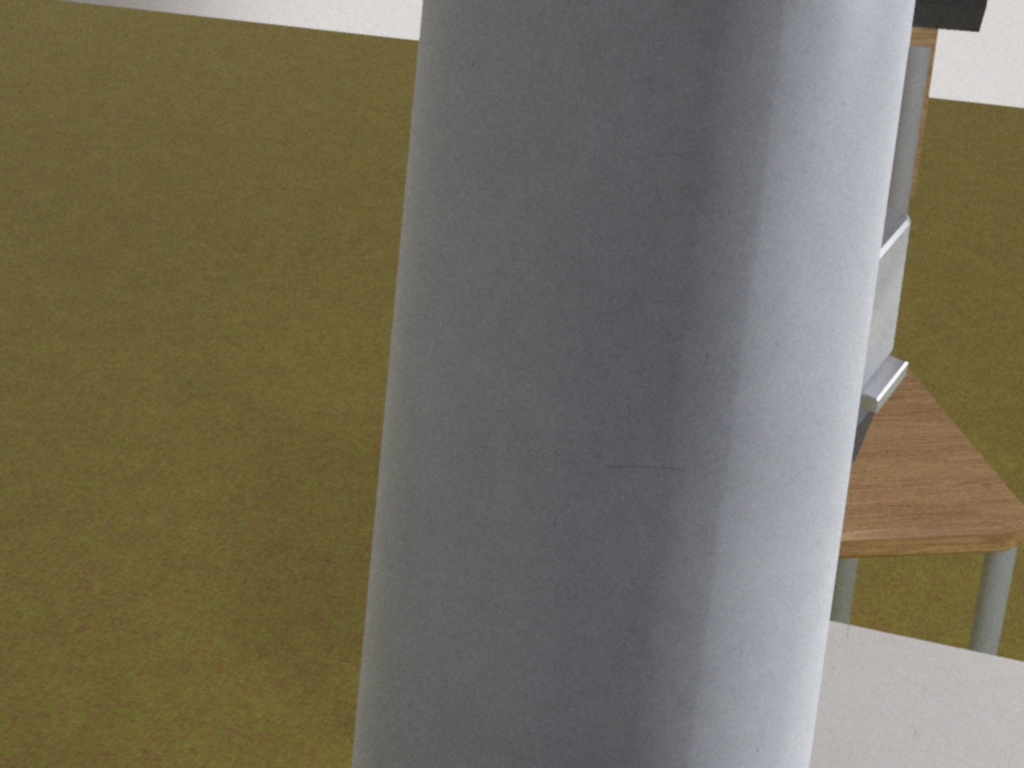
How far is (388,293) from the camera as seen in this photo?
3.17 meters

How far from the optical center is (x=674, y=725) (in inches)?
9.89

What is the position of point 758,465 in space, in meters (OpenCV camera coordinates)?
(0.039, 0.013, 0.249)

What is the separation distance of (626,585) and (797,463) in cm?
3.5

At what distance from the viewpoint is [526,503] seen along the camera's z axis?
0.812 ft

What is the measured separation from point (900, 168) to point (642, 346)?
154.2 cm

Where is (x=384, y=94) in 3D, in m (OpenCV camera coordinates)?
(-0.374, -0.850, 4.586)

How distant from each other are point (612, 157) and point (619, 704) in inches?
3.40

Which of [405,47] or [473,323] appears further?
[405,47]

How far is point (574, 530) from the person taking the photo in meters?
0.25

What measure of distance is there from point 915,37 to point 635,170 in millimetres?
1521

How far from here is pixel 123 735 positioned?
73.66 inches

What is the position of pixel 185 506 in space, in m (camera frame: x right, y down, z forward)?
(-0.495, 0.186, 2.370)

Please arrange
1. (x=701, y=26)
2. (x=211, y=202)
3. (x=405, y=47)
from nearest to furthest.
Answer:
(x=701, y=26) < (x=211, y=202) < (x=405, y=47)

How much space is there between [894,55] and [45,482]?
231.7 cm

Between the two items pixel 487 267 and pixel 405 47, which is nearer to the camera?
pixel 487 267

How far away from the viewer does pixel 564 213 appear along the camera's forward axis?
24.0 cm

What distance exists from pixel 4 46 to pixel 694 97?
5137 millimetres

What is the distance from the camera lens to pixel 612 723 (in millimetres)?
250

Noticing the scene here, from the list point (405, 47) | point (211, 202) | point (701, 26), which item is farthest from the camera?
point (405, 47)

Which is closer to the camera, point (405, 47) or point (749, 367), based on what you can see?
point (749, 367)

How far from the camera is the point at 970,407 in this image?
108.83 inches

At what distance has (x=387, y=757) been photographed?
0.27 m
